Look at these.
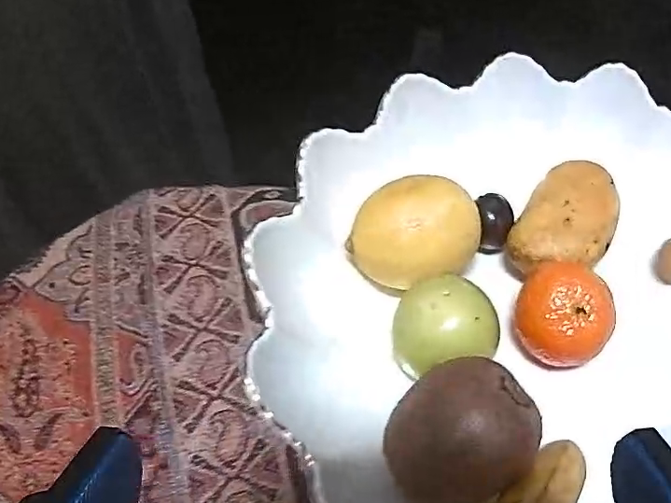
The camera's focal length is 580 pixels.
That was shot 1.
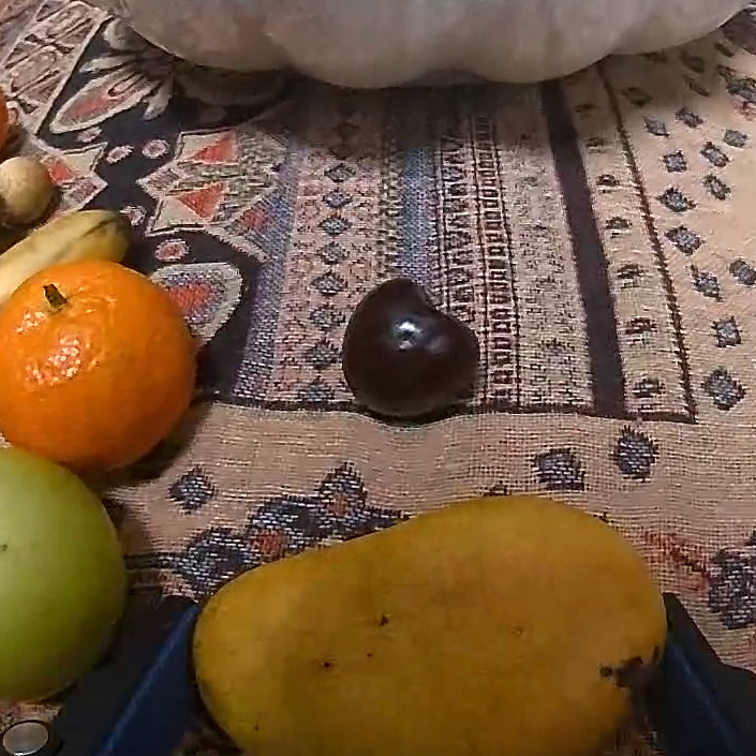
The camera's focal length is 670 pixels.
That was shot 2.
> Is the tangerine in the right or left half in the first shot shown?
right
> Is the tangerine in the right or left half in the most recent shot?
left
